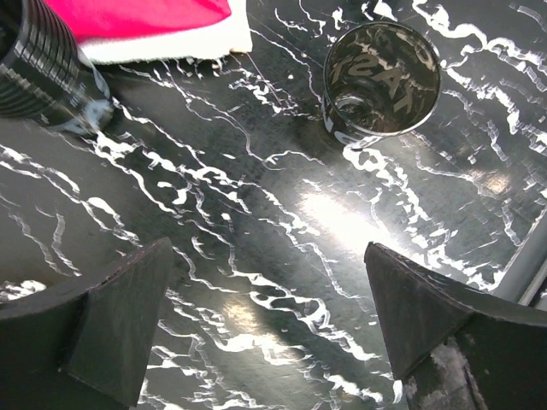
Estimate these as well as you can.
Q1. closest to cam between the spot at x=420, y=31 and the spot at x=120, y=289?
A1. The spot at x=120, y=289.

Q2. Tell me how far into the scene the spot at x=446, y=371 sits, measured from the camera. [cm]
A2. 8.3 centimeters.

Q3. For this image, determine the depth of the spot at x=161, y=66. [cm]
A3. 33.6 centimeters.

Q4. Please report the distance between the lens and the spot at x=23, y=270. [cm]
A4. 31.8 centimeters.

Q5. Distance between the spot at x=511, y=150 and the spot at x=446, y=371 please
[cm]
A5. 34.0 centimeters.

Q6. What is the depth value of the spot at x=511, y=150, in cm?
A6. 33.9 centimeters.

